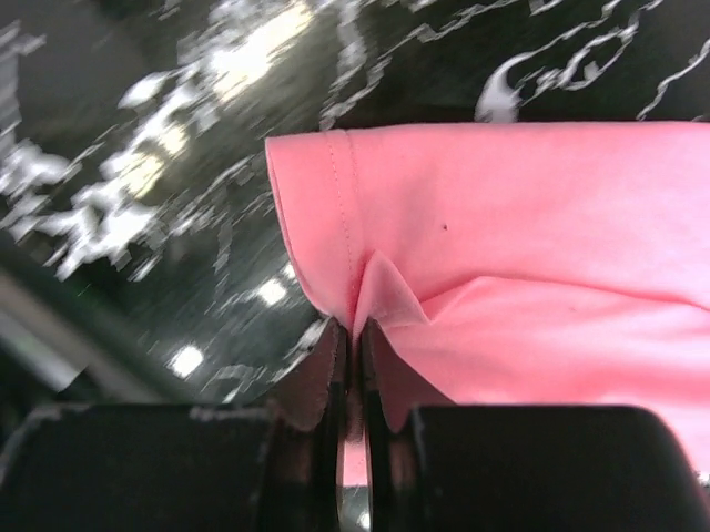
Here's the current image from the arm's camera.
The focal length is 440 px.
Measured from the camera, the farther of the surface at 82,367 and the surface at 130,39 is the surface at 82,367.
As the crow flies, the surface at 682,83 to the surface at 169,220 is 0.196 m.
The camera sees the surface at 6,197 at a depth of 0.171 m.
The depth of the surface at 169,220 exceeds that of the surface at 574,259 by 0.027 m.
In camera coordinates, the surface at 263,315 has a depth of 0.191 m.
